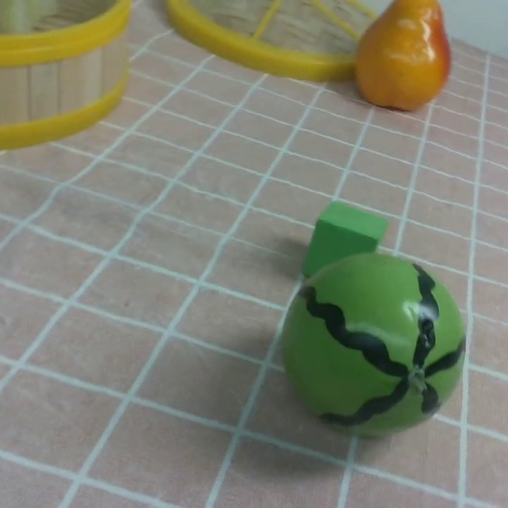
Q: Would you mind estimating how wide the green watermelon ball is? (in centimeters) Roughly is fine. Number only.
A: 7
Q: How far into the scene is the green watermelon ball, counting from the camera? (in centimeters) Roughly is fine. Number only.
A: 24
